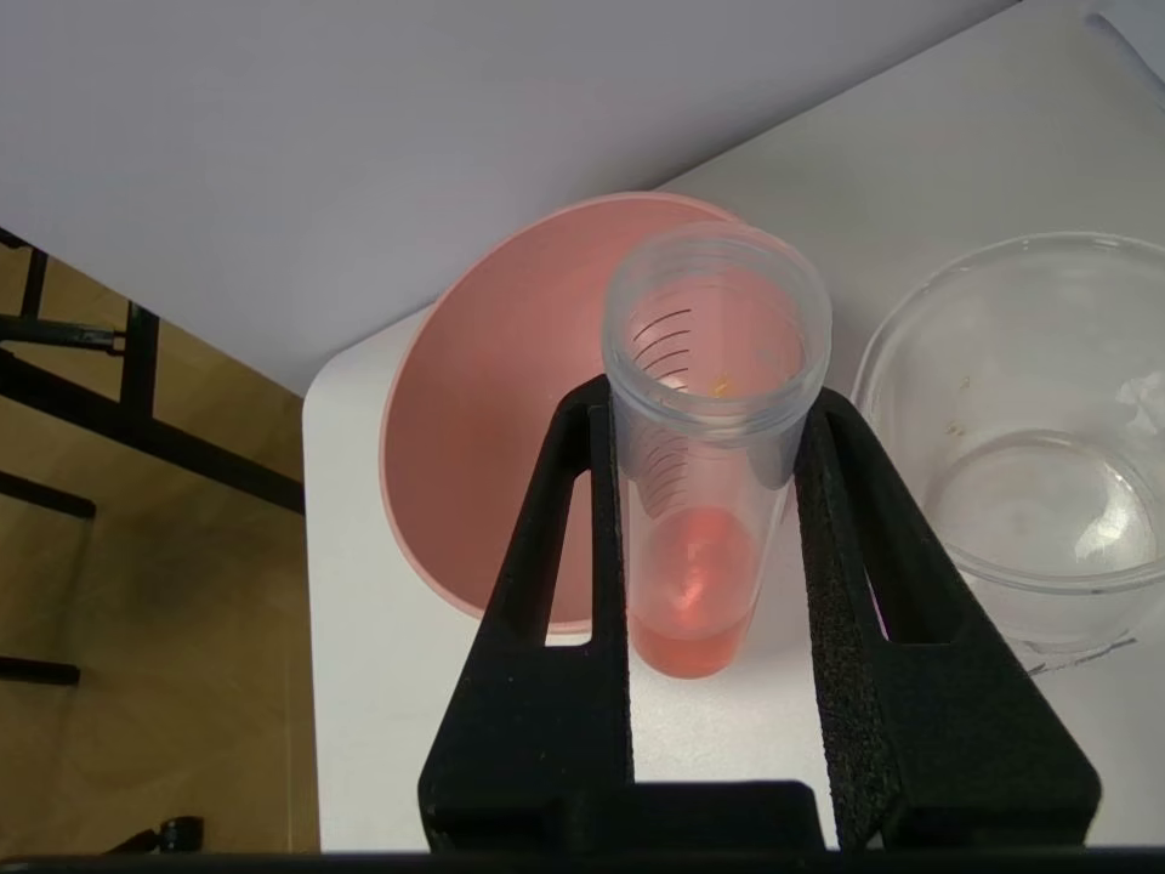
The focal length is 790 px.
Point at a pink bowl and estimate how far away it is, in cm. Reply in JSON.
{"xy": [506, 344], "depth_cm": 30.2}
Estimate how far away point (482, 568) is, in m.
0.260
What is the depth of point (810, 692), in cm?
25.8
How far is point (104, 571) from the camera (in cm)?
156.9
